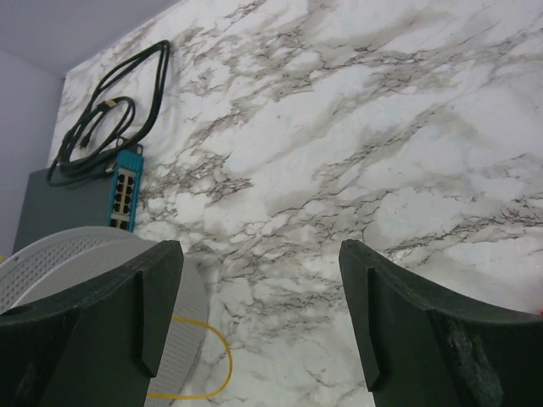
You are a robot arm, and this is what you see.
<question>If a caption for this image read 'the marble located at (321, 123) is on the left, the white perforated spool located at (91, 262) is on the right', would the caption contain an error?</question>
<answer>Yes.</answer>
<question>A curtain drawn across the picture starting from the left side would cover which first, the white perforated spool located at (91, 262) or the marble located at (321, 123)?</question>
<answer>The white perforated spool.</answer>
<question>If the photo is trimmed a little at a time from the top, which of the marble located at (321, 123) or the white perforated spool located at (91, 262) gets cut off first?</question>
<answer>The marble.</answer>
